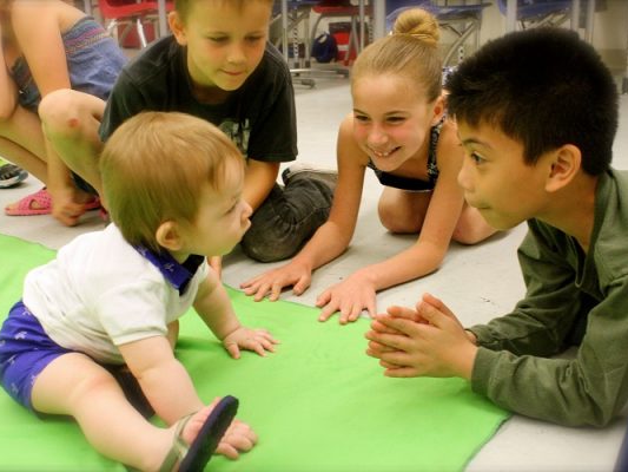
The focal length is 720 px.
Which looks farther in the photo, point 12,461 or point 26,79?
point 26,79

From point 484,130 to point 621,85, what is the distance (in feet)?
10.4

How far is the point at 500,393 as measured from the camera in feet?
2.83

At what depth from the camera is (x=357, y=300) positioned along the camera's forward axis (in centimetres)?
121

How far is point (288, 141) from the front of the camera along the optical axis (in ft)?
4.85

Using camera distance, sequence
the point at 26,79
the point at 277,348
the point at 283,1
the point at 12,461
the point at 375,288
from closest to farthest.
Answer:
the point at 12,461 < the point at 277,348 < the point at 375,288 < the point at 26,79 < the point at 283,1

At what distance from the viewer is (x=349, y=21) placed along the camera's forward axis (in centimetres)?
528

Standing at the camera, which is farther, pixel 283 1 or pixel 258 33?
pixel 283 1

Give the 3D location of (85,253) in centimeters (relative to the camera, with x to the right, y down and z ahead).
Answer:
(-27, 2, 86)

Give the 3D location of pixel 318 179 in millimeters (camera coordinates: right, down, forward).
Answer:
(11, -133, 1700)

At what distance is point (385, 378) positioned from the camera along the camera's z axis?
0.97 metres

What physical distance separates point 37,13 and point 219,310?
68 centimetres

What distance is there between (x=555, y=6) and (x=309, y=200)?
97.5 inches

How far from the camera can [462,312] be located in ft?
3.91

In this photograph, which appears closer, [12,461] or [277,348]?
[12,461]

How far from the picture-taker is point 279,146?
1474mm

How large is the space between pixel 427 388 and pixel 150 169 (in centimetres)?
45

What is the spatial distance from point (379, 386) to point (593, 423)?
267 millimetres

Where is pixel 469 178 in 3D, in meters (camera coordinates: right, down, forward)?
(0.19, -0.07, 0.87)

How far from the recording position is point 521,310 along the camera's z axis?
3.37 feet

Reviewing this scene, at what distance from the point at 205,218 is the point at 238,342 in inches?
10.7

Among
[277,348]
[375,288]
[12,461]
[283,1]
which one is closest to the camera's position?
[12,461]

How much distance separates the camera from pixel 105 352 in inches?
35.1
